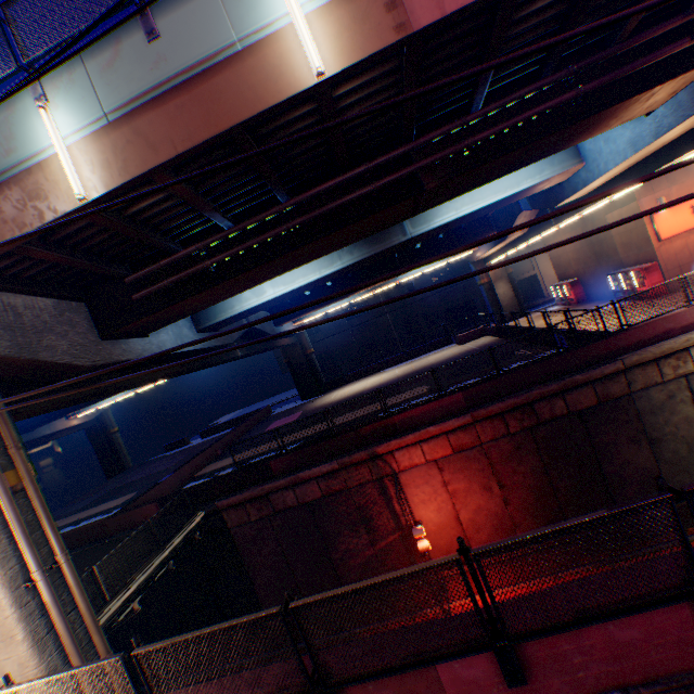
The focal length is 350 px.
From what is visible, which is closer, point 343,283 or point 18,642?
point 18,642

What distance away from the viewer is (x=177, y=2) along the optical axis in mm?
6160

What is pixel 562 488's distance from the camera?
46.8 feet

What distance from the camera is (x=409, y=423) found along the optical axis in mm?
14945

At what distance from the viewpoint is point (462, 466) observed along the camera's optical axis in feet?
48.1

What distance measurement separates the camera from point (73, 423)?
36.5 metres

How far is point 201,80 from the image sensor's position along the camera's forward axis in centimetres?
626

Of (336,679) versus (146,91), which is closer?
(336,679)

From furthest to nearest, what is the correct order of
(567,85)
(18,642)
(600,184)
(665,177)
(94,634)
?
(665,177)
(600,184)
(567,85)
(94,634)
(18,642)

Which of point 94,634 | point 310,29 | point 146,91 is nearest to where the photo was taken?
point 310,29

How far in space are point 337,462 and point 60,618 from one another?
963 centimetres

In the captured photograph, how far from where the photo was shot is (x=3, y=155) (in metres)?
6.79

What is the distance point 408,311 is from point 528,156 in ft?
129

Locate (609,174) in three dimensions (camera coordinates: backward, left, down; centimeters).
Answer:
(-1317, -998, -657)

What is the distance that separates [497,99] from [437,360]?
72.8ft

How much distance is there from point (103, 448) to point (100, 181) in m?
44.4

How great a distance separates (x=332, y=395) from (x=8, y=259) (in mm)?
27244

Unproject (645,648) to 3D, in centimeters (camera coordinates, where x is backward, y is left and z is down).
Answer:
(-402, -346, 349)

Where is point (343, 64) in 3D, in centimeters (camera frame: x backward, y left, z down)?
(-596, 7, -485)

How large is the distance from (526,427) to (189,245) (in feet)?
46.4

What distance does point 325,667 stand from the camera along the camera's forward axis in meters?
4.31

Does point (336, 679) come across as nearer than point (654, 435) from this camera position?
Yes

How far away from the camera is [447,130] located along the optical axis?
873cm
